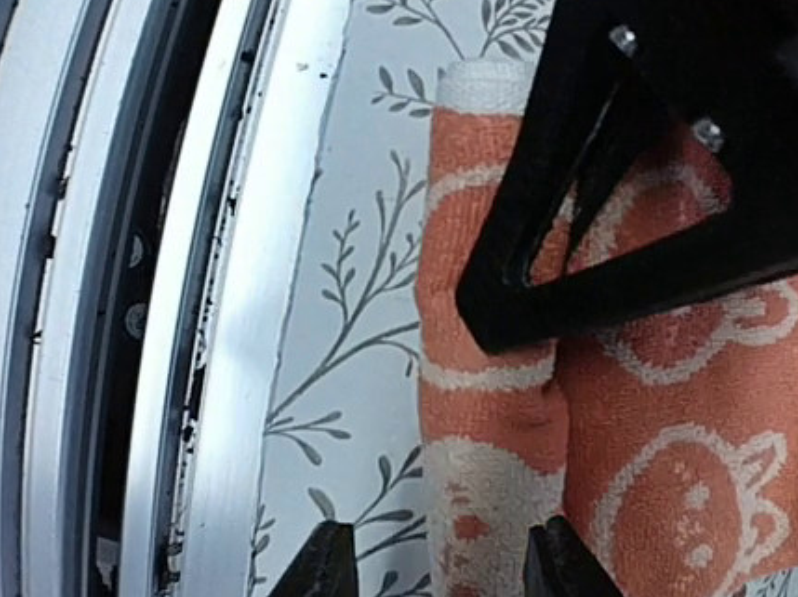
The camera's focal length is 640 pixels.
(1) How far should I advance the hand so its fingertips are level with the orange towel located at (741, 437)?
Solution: approximately 0.04m
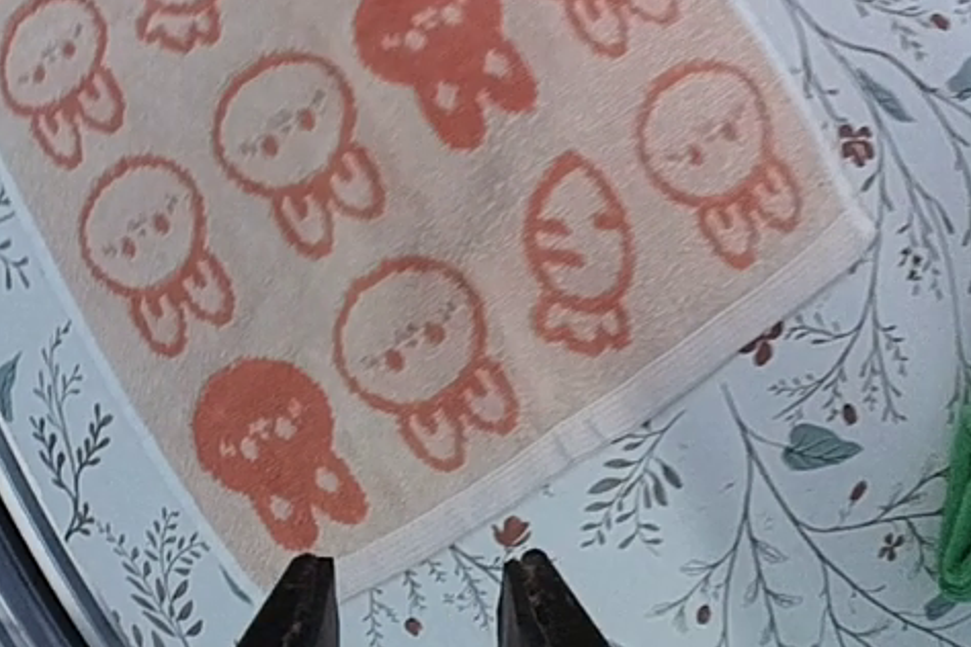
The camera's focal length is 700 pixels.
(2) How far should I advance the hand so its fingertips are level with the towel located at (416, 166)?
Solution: approximately 0.14m
